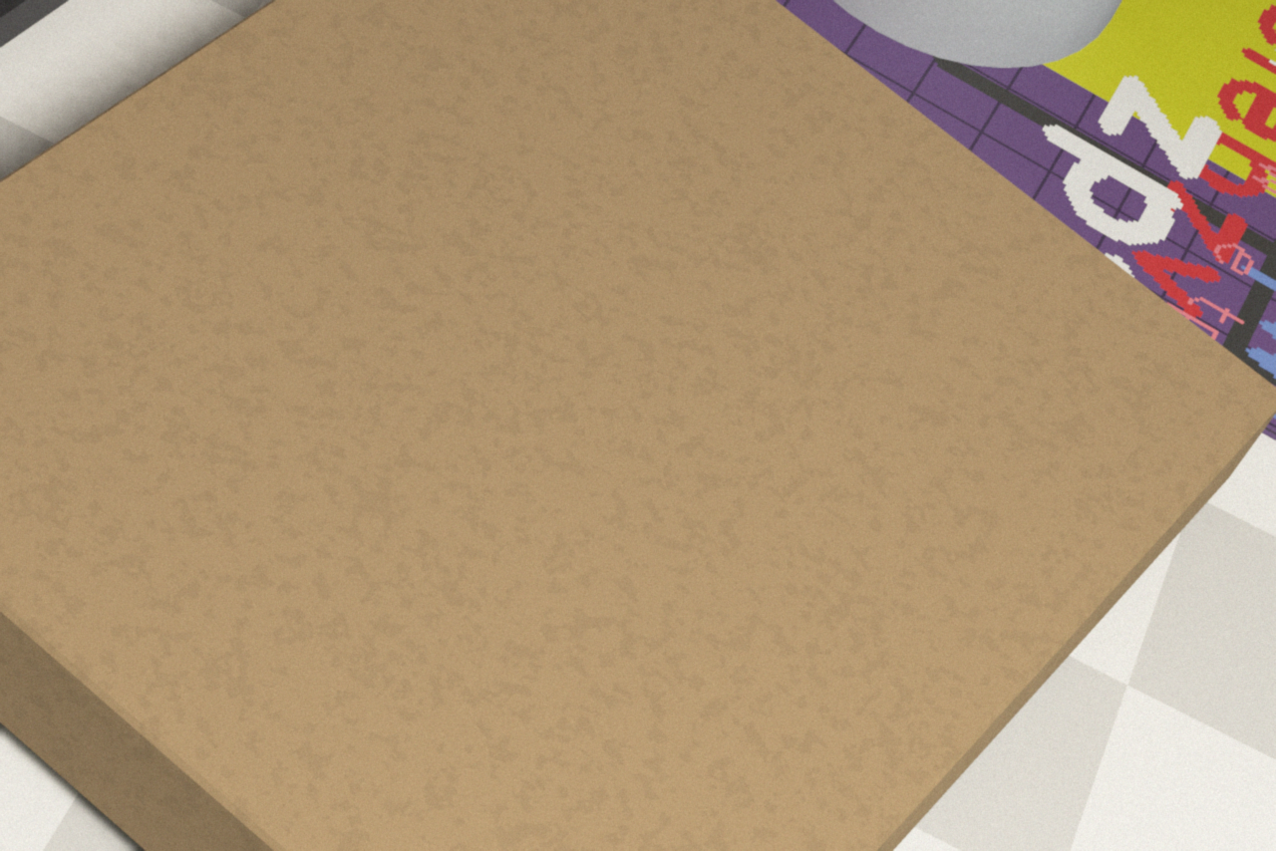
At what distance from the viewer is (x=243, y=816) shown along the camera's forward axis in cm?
42.4

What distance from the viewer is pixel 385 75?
0.510 m

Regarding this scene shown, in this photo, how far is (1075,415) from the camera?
51.0 cm

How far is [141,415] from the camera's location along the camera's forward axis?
45.7cm

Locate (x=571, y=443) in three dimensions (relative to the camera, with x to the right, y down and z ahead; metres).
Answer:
(-0.010, 0.003, 0.477)

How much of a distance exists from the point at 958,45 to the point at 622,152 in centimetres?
9.4

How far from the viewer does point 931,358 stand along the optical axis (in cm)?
50.8

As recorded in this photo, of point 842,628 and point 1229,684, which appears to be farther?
point 1229,684

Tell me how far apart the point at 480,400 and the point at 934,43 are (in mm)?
146

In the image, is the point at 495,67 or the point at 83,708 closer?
the point at 83,708

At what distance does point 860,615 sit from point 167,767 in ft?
0.343

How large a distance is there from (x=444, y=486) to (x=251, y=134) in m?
0.067

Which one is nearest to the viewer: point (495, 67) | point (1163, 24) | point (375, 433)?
point (375, 433)

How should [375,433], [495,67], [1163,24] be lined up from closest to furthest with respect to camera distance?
[375,433] → [495,67] → [1163,24]

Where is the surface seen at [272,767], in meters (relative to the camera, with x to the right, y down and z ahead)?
(-0.047, 0.044, 0.429)

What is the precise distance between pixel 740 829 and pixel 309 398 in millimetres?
87

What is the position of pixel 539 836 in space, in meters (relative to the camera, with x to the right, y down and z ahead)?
(-0.013, 0.054, 0.435)

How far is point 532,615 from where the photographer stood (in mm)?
456

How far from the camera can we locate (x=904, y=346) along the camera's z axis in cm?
50.8

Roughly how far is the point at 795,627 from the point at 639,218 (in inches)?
2.96

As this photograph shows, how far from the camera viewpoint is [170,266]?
1.557ft

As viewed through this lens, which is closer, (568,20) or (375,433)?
(375,433)

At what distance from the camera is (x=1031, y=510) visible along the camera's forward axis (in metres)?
0.495
